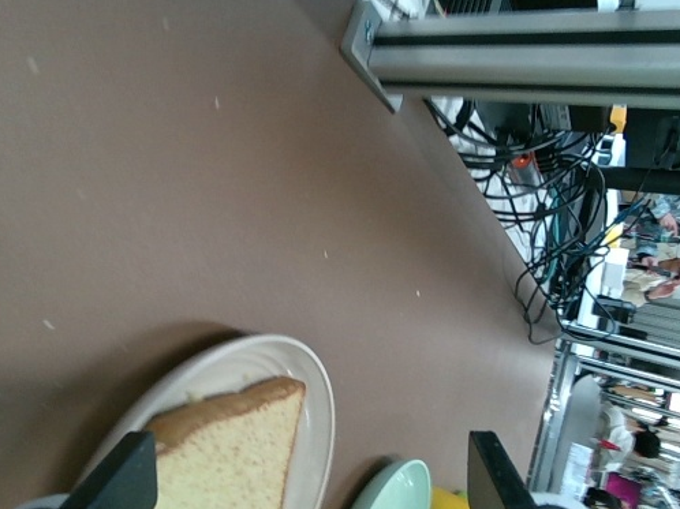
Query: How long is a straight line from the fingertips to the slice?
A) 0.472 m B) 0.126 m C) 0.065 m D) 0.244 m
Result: B
